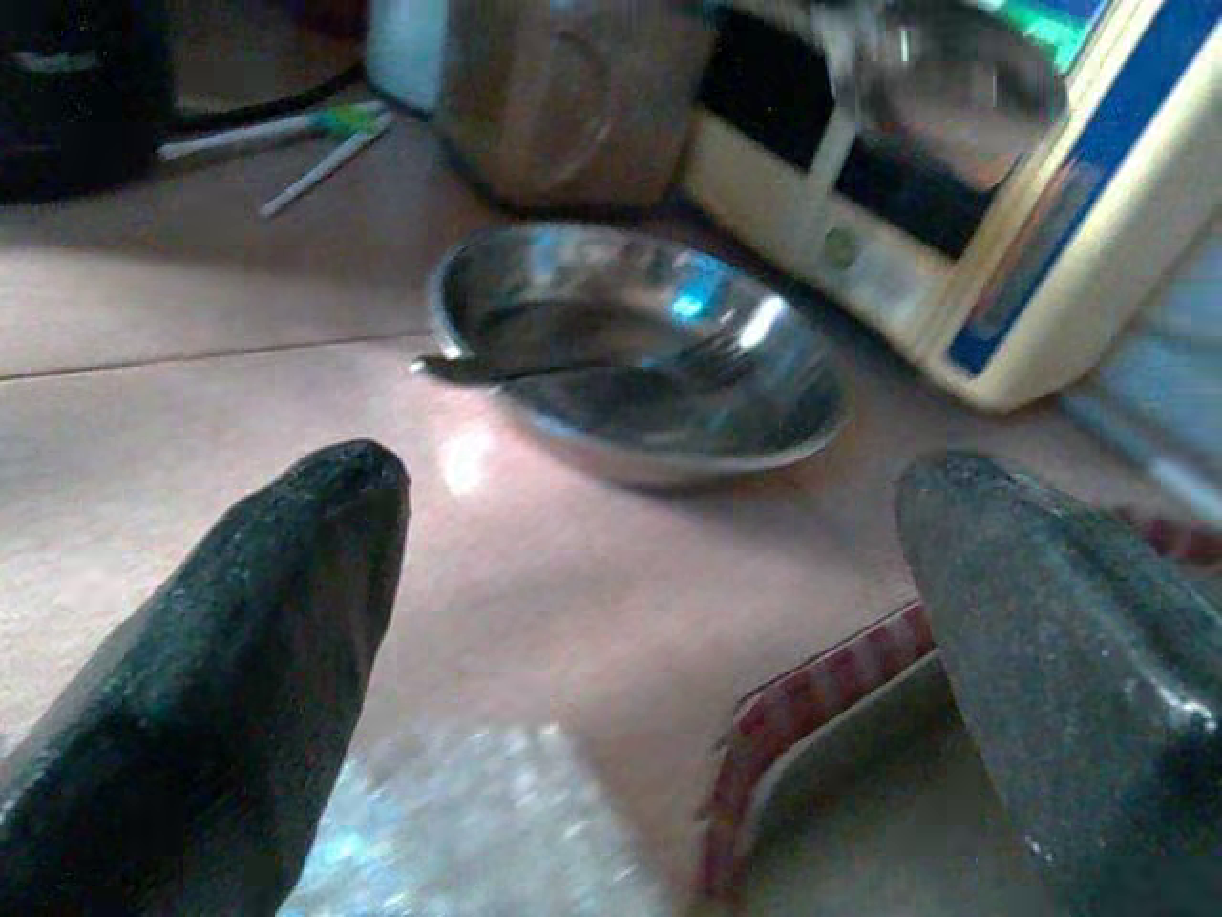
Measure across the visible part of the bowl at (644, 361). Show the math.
Actual size ≈ 14.9 cm
Edges: (433, 291), (840, 427)
Apparent size = √((840 - 433)² + (427 - 291)²) = 429 px
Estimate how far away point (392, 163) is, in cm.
41.2
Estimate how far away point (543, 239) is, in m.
0.317
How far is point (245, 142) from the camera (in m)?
0.383
